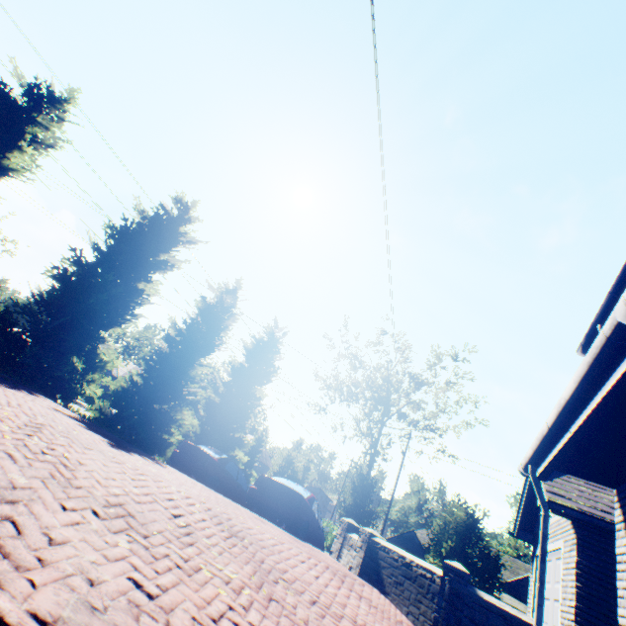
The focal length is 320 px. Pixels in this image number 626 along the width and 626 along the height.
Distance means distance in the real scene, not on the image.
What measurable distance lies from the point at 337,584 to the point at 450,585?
6.36 feet

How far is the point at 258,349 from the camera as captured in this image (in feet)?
73.6

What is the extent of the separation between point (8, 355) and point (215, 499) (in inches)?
367

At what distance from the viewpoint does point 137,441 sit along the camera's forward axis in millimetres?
15109

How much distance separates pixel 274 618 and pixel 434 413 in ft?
120

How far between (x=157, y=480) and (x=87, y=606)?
155 inches

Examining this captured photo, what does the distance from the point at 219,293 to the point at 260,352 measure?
5.76 m

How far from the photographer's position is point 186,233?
14.8m

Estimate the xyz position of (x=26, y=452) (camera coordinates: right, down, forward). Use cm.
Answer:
(-304, 148, 335)

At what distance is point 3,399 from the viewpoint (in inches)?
198

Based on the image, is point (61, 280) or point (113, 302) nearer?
point (61, 280)

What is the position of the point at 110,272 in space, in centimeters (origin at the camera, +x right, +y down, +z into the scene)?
(-850, -169, 1326)

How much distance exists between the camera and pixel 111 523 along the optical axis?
2812mm

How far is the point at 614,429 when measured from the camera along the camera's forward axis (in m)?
4.31

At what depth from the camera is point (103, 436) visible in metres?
7.20

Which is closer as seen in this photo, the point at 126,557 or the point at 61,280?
the point at 126,557

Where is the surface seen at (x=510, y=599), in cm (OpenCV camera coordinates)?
(1778, 2583, 2842)

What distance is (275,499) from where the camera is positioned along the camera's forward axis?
930 cm

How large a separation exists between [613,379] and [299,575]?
4630 millimetres

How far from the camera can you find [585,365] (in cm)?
331

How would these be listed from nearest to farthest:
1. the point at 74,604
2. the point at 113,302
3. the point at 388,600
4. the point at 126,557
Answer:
the point at 74,604 < the point at 126,557 < the point at 388,600 < the point at 113,302

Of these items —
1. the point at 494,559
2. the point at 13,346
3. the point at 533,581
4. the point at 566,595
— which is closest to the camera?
the point at 566,595

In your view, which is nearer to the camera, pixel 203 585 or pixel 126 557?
pixel 126 557
